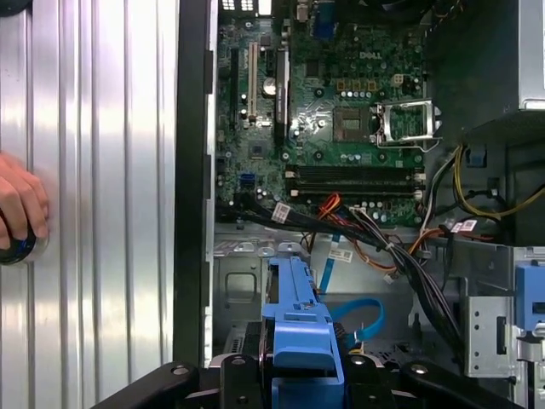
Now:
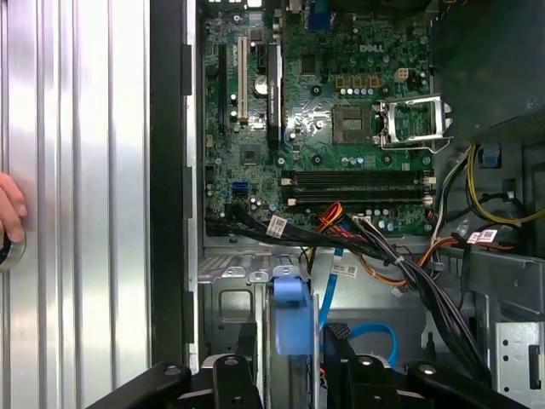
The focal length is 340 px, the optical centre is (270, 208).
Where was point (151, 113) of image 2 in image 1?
[177, 109]
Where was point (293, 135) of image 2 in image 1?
[297, 132]
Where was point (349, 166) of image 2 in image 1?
[347, 162]
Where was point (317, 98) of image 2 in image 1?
[319, 99]
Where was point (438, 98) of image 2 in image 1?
[429, 102]
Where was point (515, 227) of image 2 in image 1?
[497, 220]
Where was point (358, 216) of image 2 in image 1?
[355, 207]
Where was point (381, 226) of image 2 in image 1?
[376, 217]
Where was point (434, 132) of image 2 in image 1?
[425, 133]
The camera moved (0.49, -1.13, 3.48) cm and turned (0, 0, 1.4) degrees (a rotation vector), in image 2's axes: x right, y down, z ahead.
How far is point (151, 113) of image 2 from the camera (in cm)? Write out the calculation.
Same point in image 1: (177, 109)
Lens distortion: small
With the camera's turn undone = (177, 109) rotated by (0, 0, -1.4) degrees = (175, 111)
Disparity in x = 175 - 151 = 24 px
Pixels from centre = 175 - 270 = -95 px
Depth = (focal length × move right - pixels from centre × move ahead) / disparity = (340 × 0.49 - (-95) × 3.48) / 24 = (166.6 - (-330.6)) / 24 = 497.2 / 24 = 20.7 cm
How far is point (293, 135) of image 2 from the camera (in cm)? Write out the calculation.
Same point in image 1: (297, 132)
Lens distortion: small
With the camera's turn undone = (297, 132) rotated by (0, 0, -1.4) degrees = (295, 131)
Disparity in y = 131 - 135 = -4 px, too small to triangulate
Estimated depth ≈ 35.2 cm
